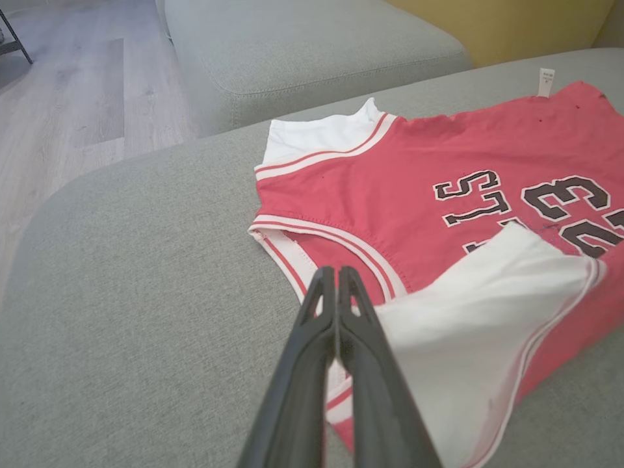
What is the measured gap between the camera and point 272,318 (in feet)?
0.730

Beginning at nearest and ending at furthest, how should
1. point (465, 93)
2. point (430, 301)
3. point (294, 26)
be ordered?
1. point (430, 301)
2. point (465, 93)
3. point (294, 26)

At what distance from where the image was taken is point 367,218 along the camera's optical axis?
10.43 inches

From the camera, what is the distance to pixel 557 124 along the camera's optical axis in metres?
0.331

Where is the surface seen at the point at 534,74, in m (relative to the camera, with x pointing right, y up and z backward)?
(0.331, 0.238, -0.438)

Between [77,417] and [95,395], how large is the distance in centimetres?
1.5

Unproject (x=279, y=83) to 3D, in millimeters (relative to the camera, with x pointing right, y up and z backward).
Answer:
(-58, 266, -558)

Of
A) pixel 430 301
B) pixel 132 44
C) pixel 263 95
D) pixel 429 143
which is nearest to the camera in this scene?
pixel 430 301

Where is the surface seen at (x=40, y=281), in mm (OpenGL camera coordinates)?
(-230, -41, -278)

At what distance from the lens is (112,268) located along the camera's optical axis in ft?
0.884

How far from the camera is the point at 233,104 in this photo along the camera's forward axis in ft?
1.842

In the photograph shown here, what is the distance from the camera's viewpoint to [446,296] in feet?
0.443

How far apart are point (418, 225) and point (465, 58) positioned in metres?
0.615

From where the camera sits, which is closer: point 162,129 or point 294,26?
point 294,26

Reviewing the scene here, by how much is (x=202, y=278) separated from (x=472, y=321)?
19.3 centimetres

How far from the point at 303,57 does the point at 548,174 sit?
472mm

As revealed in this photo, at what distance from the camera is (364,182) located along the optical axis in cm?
29.1

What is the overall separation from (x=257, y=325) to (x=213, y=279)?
0.054 meters

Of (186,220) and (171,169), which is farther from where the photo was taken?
(171,169)

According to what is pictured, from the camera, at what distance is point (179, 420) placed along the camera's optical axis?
192mm

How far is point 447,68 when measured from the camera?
651mm

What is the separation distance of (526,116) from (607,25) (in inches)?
25.19

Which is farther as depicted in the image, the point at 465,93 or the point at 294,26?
the point at 294,26
